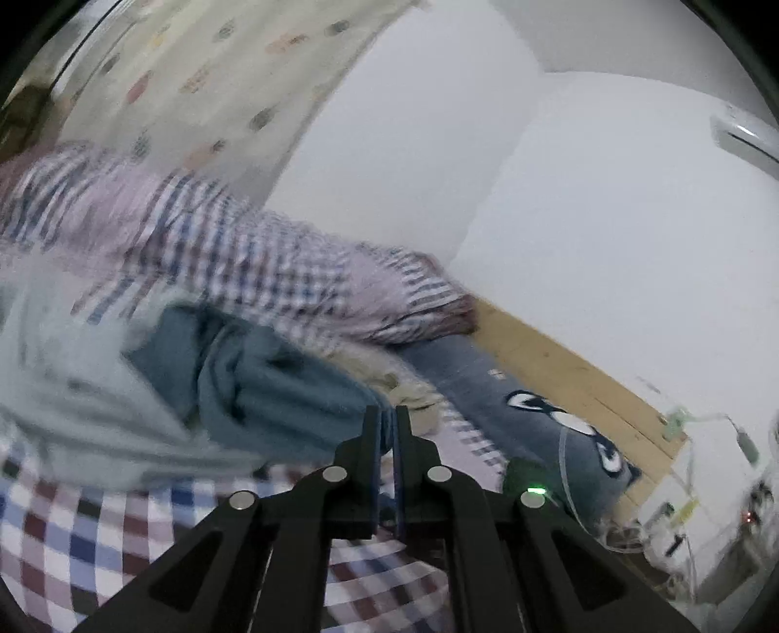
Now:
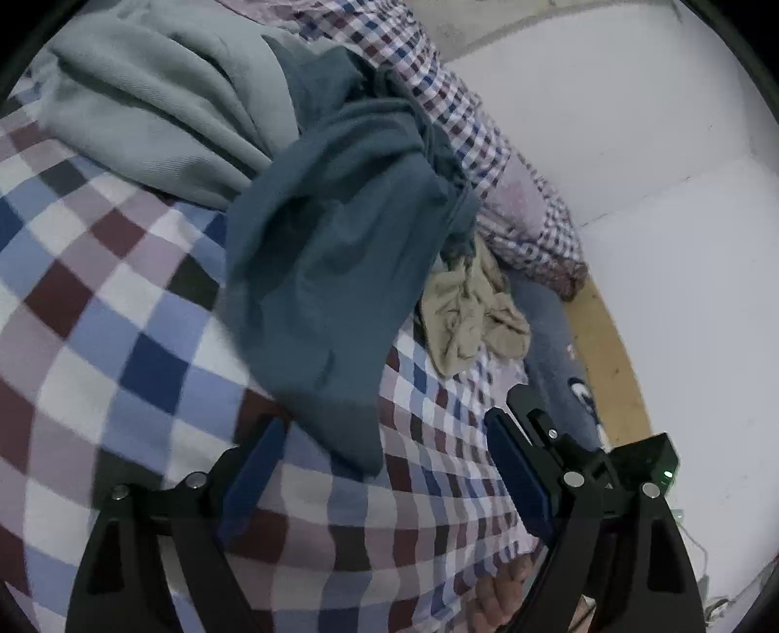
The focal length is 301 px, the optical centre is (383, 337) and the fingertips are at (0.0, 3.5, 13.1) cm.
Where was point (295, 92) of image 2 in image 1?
[160, 381]
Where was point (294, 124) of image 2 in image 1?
[175, 413]
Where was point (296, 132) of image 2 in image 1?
[178, 418]
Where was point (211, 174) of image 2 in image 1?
[155, 472]
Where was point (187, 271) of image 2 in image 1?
[177, 530]
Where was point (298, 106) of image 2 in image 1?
[169, 395]
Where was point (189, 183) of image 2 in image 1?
[148, 481]
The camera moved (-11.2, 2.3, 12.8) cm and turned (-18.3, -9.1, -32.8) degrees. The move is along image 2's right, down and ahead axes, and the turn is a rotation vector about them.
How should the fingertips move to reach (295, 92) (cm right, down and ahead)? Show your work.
In image 1: (160, 381)
Lens distortion: too large to triangulate
Depth by eye: about 16.7 cm
Right of the camera: about -6.8 cm
Down from the camera: about -18.9 cm
From the fingertips = (right, down, depth) - fingertips = (-6.8, -18.9, 16.7) - (0.0, 3.5, 13.1) = (-6.8, -22.4, 3.6) cm
Between the fingers? no
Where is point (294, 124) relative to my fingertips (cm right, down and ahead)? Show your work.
In image 1: (175, 413)
Lens distortion: too large to triangulate
Depth by eye: about 16.6 cm
Right of the camera: about -6.3 cm
Down from the camera: about -15.0 cm
From the fingertips = (right, down, depth) - fingertips = (-6.3, -15.0, 16.6) - (0.0, 3.5, 13.1) = (-6.3, -18.5, 3.5) cm
Between the fingers? no
